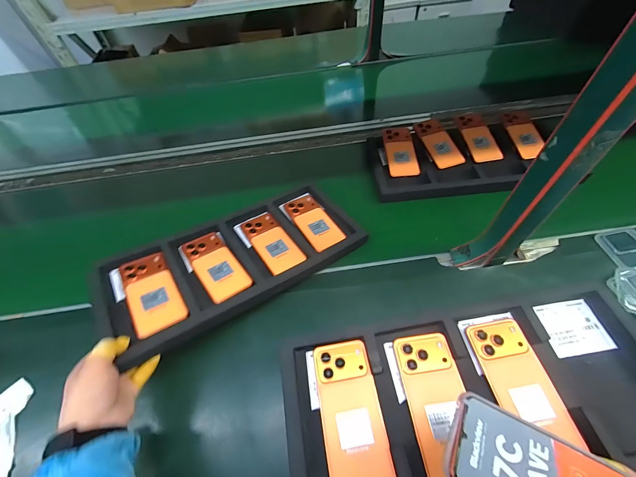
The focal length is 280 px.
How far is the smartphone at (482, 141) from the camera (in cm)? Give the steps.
Opposite edges: (467, 114), (490, 161)
True span parallel to the image plane: about 14.2 cm
Span in pixels = sqrt((490 - 467)^2 + (161 - 114)^2) = 52 px
Depth = focal length * true span / span in pixels = 280 * 14.2 / 52 = 76.5 cm
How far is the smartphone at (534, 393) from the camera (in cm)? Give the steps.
Opposite edges: (510, 318), (585, 450)
True span parallel to the image plane: about 19.7 cm
Span in pixels = sqrt((585 - 510)^2 + (450 - 318)^2) = 152 px
Depth = focal length * true span / span in pixels = 280 * 19.7 / 152 = 36.3 cm
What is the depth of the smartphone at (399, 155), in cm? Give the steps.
Opposite edges: (395, 127), (405, 177)
True span parallel to the image plane: about 13.2 cm
Span in pixels = sqrt((405 - 395)^2 + (177 - 127)^2) = 51 px
Depth = focal length * true span / span in pixels = 280 * 13.2 / 51 = 72.5 cm
